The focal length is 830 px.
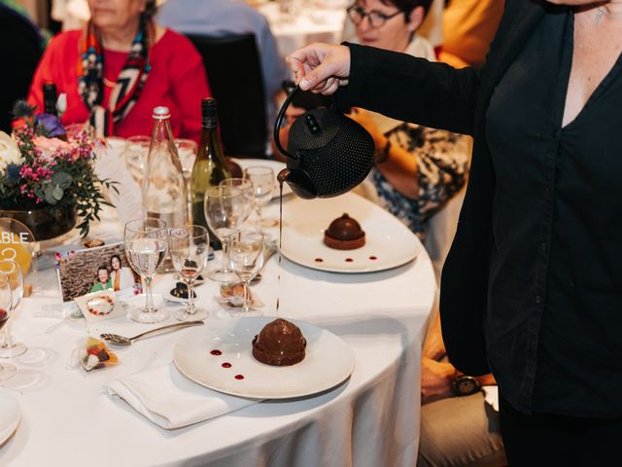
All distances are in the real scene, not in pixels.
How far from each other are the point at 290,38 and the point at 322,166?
2990 mm

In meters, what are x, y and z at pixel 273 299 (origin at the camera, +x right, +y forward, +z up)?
(-0.08, 1.77, -0.14)

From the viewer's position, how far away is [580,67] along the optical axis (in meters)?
1.33

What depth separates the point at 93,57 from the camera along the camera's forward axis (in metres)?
3.02

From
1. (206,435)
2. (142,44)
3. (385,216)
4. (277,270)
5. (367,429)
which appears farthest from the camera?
(142,44)

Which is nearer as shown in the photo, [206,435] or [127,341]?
[206,435]

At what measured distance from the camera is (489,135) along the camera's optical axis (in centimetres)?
140

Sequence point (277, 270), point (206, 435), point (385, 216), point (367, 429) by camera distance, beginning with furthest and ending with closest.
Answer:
point (385, 216) > point (277, 270) > point (367, 429) > point (206, 435)

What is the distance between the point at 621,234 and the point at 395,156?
1.52 m

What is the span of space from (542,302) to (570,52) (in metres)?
0.41

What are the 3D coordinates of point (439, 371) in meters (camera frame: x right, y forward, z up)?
(0.33, 2.12, -0.35)

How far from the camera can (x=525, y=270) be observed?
4.54 ft

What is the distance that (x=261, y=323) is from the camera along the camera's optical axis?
5.25ft

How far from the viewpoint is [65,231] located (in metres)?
1.84

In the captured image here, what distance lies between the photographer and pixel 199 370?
1422 millimetres

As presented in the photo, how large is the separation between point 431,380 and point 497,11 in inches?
67.1

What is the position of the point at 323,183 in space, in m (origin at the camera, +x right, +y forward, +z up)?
(0.02, 1.56, 0.09)

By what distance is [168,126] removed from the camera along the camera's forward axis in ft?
6.43

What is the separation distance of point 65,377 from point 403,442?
0.70m

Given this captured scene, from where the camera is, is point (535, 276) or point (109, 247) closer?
point (535, 276)

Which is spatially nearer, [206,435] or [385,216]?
[206,435]

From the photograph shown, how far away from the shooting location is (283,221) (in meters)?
2.17

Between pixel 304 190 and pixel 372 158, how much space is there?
0.51 feet
